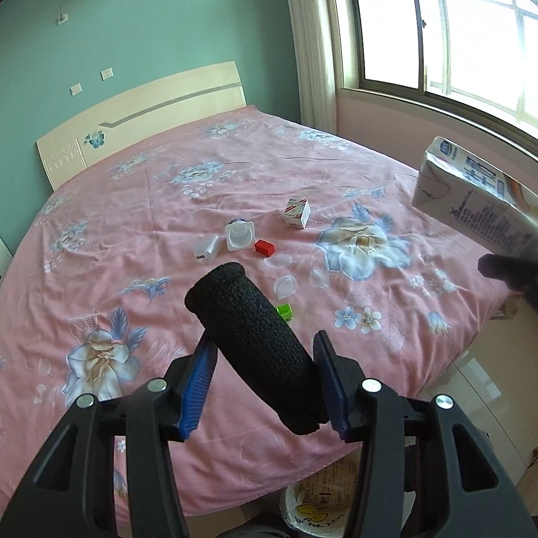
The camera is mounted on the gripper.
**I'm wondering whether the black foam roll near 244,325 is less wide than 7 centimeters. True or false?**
True

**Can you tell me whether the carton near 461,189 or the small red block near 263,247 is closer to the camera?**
The carton

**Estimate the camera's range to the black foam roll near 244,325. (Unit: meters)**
0.103 meters

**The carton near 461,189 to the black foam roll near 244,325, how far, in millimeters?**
137 millimeters

